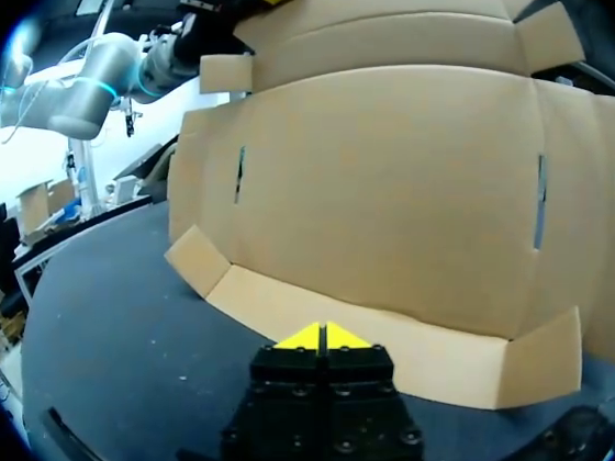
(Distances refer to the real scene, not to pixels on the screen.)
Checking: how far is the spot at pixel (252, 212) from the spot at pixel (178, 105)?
About 138.1 in, straight-line.
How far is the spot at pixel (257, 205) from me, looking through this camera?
Around 6.3 in.
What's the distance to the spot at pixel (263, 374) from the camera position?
About 2.7 in from the camera.
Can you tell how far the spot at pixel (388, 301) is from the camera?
Roughly 4.6 in from the viewpoint.
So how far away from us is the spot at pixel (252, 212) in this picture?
The camera is 6.5 in from the spot at pixel (252, 212).
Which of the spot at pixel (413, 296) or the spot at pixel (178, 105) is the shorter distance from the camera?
the spot at pixel (413, 296)
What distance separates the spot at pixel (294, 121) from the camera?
Roughly 5.4 in from the viewpoint.
